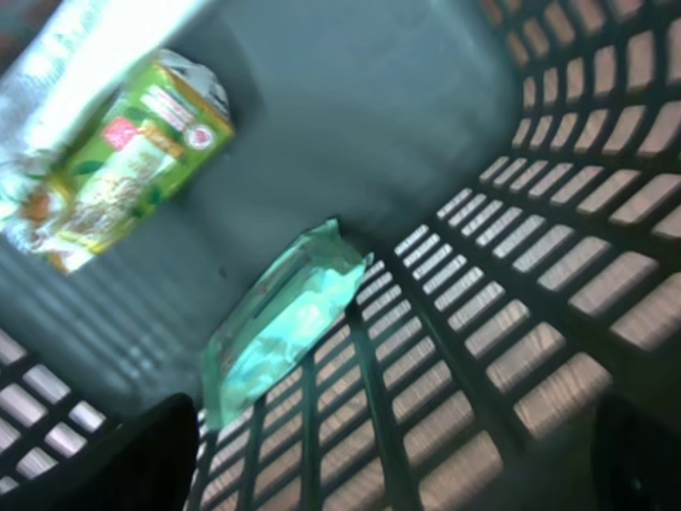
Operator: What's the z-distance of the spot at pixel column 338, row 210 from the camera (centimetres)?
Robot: Around 31.7 cm.
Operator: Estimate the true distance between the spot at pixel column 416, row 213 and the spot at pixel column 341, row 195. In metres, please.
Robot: My estimate is 0.053 m.
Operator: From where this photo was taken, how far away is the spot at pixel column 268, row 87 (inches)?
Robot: Its depth is about 11.8 in.
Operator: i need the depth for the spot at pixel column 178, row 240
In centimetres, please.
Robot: I'd estimate 31.8 cm.
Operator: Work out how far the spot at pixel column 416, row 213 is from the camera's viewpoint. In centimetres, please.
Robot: Looks like 31.8 cm.
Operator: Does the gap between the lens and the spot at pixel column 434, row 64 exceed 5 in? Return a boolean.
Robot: True
